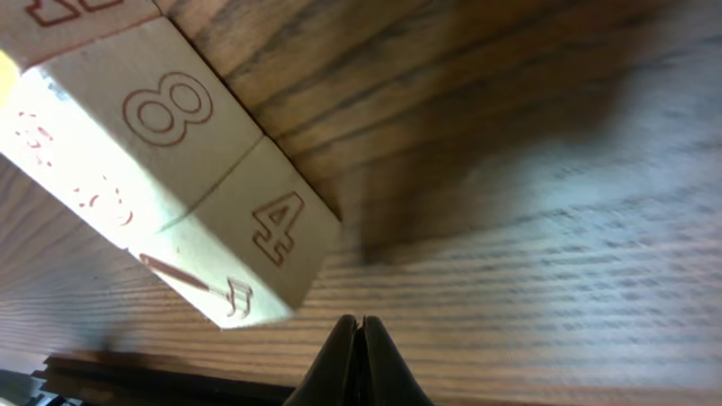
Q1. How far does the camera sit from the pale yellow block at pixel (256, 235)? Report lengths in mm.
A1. About 76 millimeters.

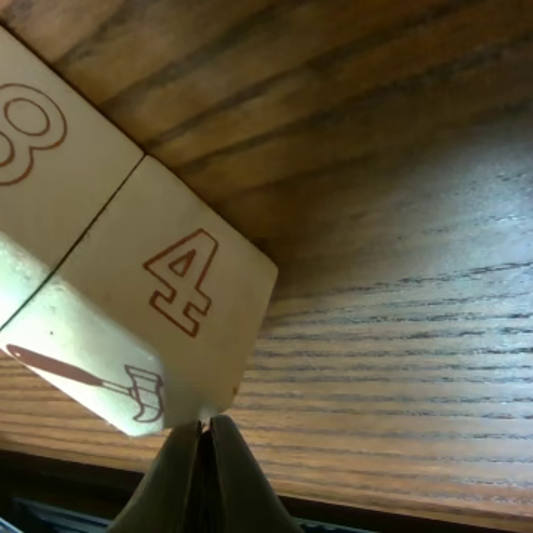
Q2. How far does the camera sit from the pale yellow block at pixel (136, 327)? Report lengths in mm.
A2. About 69 millimeters.

